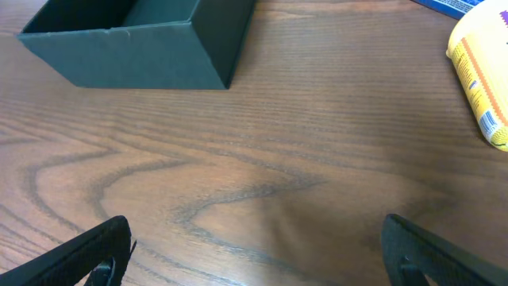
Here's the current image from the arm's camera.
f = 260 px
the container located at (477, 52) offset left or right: Right: 143 millimetres.
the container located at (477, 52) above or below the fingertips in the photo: Above.
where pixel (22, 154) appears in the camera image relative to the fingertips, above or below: Above.
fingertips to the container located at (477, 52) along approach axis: 100 millimetres.
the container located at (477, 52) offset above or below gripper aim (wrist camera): Up: 56 millimetres.
